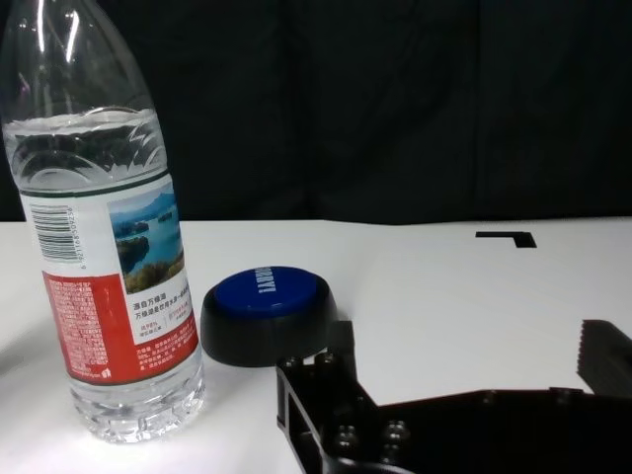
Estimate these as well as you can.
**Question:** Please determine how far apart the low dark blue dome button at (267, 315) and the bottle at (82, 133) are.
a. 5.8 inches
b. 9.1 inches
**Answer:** a

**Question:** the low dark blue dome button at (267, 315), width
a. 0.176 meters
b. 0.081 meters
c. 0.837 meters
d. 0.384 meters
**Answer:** b

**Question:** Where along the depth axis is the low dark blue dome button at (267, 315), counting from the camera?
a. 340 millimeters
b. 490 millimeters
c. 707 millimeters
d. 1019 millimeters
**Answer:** a

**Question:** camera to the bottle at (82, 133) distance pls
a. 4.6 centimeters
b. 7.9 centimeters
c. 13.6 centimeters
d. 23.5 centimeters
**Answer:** d

